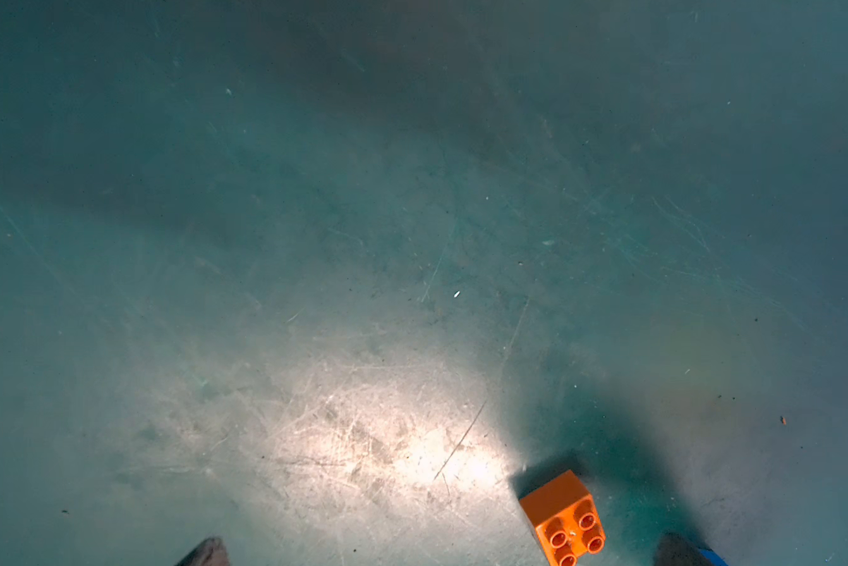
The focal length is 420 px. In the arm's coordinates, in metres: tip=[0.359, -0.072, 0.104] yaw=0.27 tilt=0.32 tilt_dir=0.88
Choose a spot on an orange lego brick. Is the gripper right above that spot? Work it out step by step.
Orange lego brick: at (559, 508)
Going straight down, the gripper lands at: (384, 355)
Error right in the image ≈ 0.079 m
Error up in the image ≈ -0.077 m
Image right, in the arm's axes = (cos(yaw), sin(yaw)) = (cos(0.27), sin(0.27)) = (0.964, 0.267)
Image up, in the arm's axes = (-sin(yaw), cos(yaw)) = (-0.267, 0.964)
Move = error right * image right + error up * image up = 0.079 * (0.964, 0.267) + (-0.077) * (-0.267, 0.964) = (0.097, -0.053) m
Target = tip + move = (0.359, -0.072) + (0.097, -0.053) = (0.456, -0.125) m
Length of the move = sqrt(0.097^2 + (-0.053)^2) = 0.111 m
Lined up (within 0.02 m)? 0.111 >= 0.02, so no
